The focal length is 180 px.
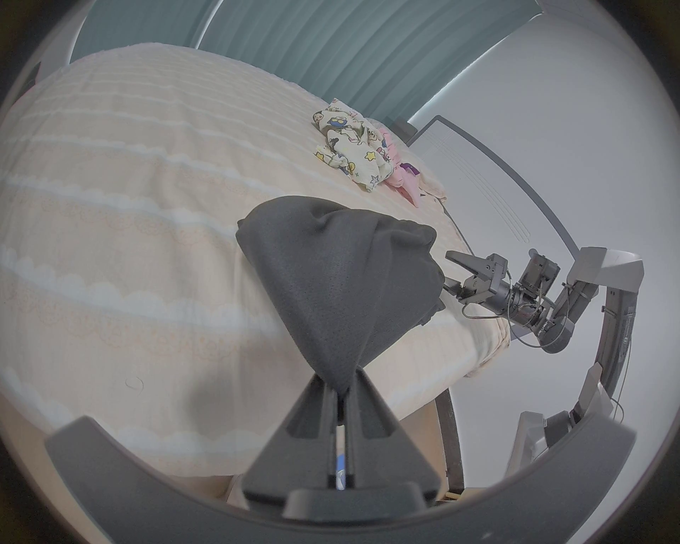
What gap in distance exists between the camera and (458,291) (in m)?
0.302

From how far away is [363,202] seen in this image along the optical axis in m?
0.318

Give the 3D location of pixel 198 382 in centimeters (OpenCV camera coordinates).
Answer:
(-7.8, 6.1, 7.6)

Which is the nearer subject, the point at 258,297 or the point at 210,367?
the point at 210,367

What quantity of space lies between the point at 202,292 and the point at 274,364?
0.066 m

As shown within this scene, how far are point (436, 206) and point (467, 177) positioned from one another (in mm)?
277

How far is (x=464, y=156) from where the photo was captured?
0.853m

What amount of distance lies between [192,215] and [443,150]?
1387mm

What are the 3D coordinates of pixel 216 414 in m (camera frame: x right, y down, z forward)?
(-0.068, 0.079, 0.073)

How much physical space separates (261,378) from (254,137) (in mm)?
306

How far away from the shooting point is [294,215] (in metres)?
0.115

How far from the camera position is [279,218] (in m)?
0.111

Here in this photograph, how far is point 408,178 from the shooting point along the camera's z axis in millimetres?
519

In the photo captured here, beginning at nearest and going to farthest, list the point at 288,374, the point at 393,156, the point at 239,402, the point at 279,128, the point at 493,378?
the point at 239,402
the point at 288,374
the point at 279,128
the point at 393,156
the point at 493,378

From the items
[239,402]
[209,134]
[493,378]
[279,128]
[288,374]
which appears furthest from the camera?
[493,378]

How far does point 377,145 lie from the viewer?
0.401 metres

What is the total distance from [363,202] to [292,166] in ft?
0.449

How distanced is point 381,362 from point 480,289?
0.206 metres

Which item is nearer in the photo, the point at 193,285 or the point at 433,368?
the point at 193,285

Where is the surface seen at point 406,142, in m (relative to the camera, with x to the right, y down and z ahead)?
(0.533, -1.034, 1.223)

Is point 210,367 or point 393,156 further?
point 393,156

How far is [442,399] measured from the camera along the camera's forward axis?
770 millimetres

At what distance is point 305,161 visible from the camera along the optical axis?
272mm
